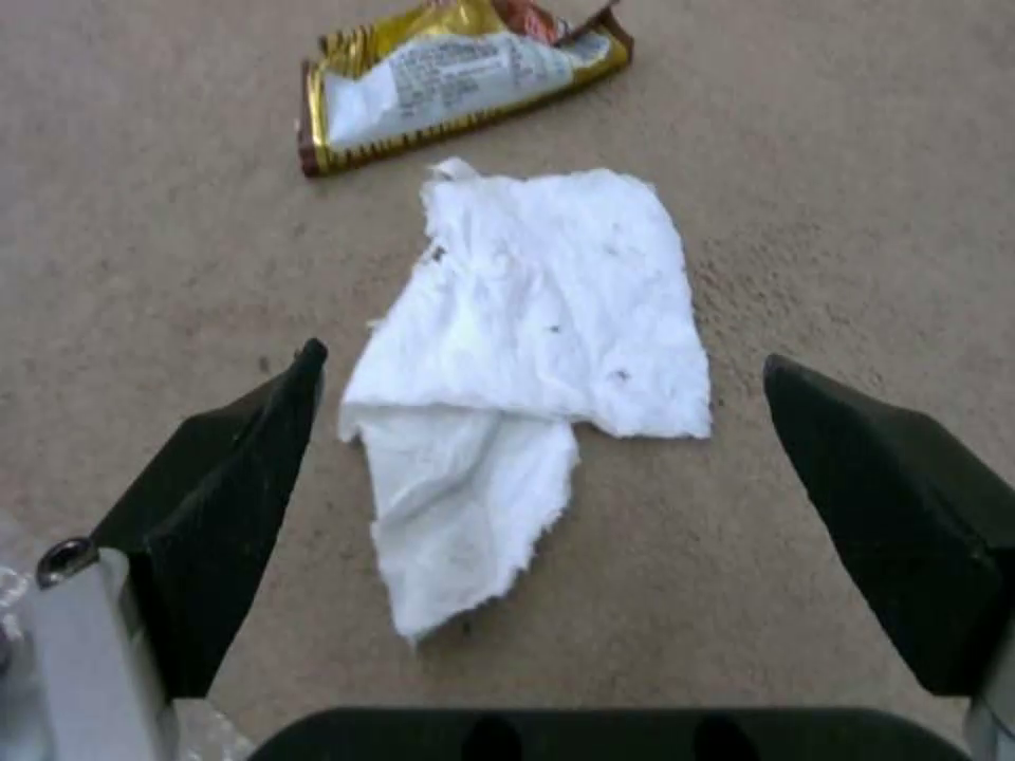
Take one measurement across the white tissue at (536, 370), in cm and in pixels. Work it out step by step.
True size ≈ 13.4 cm
Edge pixels: (338, 427), (695, 325)
Size in pixels = √((695 − 338)² + (427 − 325)²) = 371 px
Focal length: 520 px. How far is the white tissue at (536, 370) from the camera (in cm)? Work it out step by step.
Distance = focal length × true size ÷ size in pixels = 520 × 13.4 ÷ 371 = 18.8 cm
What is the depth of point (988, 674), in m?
0.070
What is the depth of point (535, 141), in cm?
25.5
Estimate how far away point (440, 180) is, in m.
0.229
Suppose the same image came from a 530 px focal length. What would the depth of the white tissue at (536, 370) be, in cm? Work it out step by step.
Distance = focal length × true size ÷ size in pixels = 530 × 13.4 ÷ 371 = 19.1 cm
